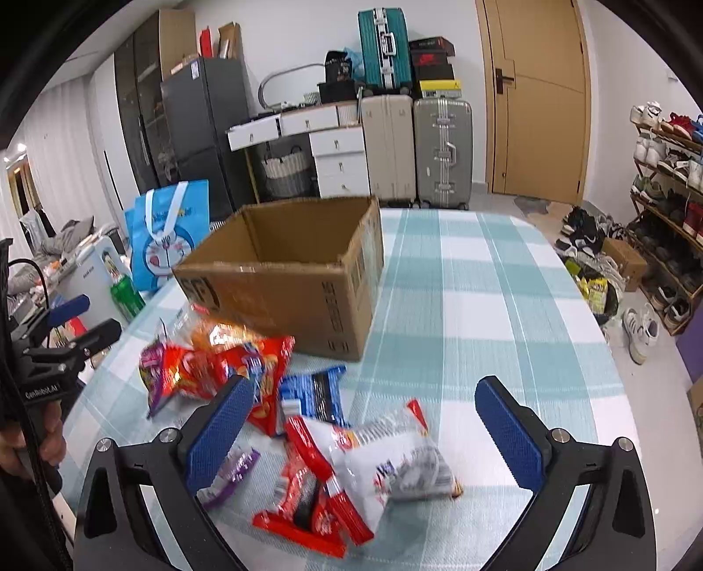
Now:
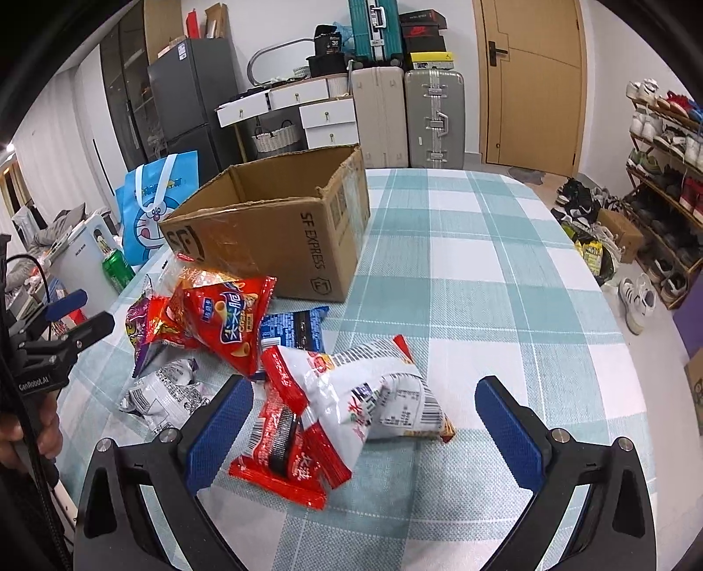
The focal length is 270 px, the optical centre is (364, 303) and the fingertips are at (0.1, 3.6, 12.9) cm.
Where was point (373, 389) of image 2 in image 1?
[395, 466]
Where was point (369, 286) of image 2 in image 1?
[384, 344]
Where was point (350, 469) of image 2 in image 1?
[373, 531]
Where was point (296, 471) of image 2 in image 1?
[319, 527]
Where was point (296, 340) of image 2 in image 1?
[316, 406]
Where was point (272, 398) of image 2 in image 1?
[294, 458]
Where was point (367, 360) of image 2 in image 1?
[389, 438]
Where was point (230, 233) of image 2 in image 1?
[247, 290]
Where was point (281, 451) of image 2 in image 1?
[306, 509]
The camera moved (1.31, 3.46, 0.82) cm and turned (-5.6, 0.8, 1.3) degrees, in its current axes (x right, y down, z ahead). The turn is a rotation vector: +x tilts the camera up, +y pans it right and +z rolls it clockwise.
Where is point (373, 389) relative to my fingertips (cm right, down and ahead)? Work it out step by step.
In image 1: (395, 466)
Lens distortion: too large to triangulate
Estimated depth ≈ 13.1 cm
Right of the camera = (x - centre x) · depth / focal length = (373 - 364) · 13.1 / 270 = 0.4 cm
Down from the camera = (y - centre y) · depth / focal length = (389 - 303) · 13.1 / 270 = 4.2 cm
From the fingertips = (right, down, depth) - fingertips = (0.4, 4.2, 13.1) - (0.1, 3.6, 12.9) = (0.3, 0.6, 0.2) cm
Between the fingers? yes
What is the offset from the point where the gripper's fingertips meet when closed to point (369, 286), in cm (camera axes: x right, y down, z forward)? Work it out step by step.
In image 1: (384, 344)
Lens distortion: small
Without the rotation = (384, 344) rotated by (5.6, -0.8, -1.3) degrees = (381, 317)
Shift in y = 317 - 286 = 31 px
Pixels from centre = 317 - 303 = 14 px
Depth = (focal length · move down - pixels from centre · move ahead) / shift = (270 · 3.46 - 14 · 0.82) / 31 = (934.2 - 11.48) / 31 = 922.72 / 31 = 29.8 cm
Right of the camera = (x - centre x) · depth / focal length = (369 - 364) · 29.8 / 270 = 0.6 cm
Down from the camera = (y - centre y) · depth / focal length = (286 - 303) · 29.8 / 270 = -1.9 cm
From the fingertips = (right, down, depth) - fingertips = (0.6, -1.9, 29.8) - (0.1, 3.6, 12.9) = (0.5, -5.5, 16.9) cm
Between the fingers? no
